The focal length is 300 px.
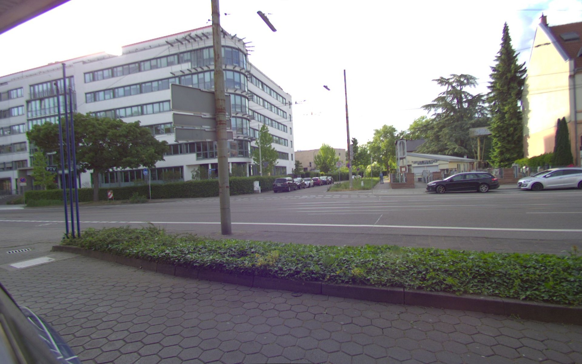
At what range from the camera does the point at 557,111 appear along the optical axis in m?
28.8

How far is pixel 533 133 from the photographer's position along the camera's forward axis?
34.7m

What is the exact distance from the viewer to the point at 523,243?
21.3 ft

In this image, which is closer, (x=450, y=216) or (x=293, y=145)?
(x=450, y=216)

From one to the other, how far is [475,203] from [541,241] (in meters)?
8.31

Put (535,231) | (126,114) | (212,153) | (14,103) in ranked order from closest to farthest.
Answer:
1. (535,231)
2. (212,153)
3. (126,114)
4. (14,103)

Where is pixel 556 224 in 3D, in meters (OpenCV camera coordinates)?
(7.91, 1.22, 8.87)

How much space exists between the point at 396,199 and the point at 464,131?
61.1 metres

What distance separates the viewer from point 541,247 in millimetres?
6126

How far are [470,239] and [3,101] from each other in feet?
245

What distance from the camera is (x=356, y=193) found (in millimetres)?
27296

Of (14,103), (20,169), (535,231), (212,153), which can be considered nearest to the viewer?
(535,231)

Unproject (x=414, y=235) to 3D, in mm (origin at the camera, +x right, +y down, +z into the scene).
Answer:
(3351, 1393, 7900)

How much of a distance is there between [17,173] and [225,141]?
2522 inches

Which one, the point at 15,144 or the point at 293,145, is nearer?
the point at 15,144

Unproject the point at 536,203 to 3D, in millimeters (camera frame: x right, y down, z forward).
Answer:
(10811, 971, 13085)

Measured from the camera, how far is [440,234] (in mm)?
8400

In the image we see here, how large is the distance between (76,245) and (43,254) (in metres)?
0.87

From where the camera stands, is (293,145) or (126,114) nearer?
(126,114)

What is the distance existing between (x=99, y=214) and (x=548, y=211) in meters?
25.1

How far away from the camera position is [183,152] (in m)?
42.6

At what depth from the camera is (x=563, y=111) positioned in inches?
1087

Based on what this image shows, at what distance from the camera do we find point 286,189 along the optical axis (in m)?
33.6
